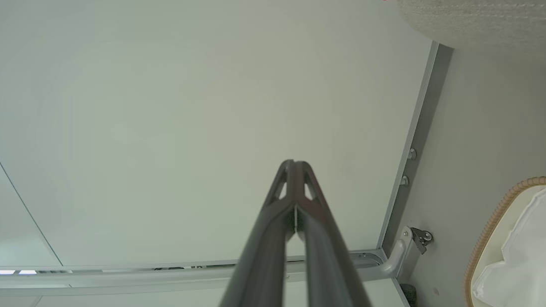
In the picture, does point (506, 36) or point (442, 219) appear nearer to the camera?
point (506, 36)

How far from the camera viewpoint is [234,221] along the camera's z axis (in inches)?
32.92

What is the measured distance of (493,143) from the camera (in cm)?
49.9

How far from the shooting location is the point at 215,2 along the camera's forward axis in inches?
21.04

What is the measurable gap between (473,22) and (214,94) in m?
0.54

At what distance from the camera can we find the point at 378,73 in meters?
0.61

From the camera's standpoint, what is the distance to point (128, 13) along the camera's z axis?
0.54 metres

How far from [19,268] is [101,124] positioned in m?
0.70

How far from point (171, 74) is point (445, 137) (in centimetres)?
74.0

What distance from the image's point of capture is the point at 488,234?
14.44 inches

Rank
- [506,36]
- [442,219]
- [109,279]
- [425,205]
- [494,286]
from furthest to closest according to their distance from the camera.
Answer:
[109,279] > [425,205] > [442,219] > [494,286] > [506,36]

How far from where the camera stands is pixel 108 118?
2.128 feet

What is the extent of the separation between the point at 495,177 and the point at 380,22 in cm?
43.3

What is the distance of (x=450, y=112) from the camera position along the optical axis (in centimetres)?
62.5

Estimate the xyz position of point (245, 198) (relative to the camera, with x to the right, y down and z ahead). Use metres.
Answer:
(-0.085, 0.143, 0.793)

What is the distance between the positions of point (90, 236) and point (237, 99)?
2.259 feet

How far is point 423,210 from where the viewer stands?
0.76 m

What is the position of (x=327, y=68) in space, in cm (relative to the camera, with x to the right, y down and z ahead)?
(13.8, -21.4, 60.8)

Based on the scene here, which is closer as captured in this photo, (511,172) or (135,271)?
(511,172)

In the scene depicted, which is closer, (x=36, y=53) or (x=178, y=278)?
(x=36, y=53)

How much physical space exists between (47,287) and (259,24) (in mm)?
1038

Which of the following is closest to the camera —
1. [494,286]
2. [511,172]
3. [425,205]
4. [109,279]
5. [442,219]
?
[494,286]

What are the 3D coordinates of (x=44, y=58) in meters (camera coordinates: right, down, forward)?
(-0.535, -0.221, 0.574)
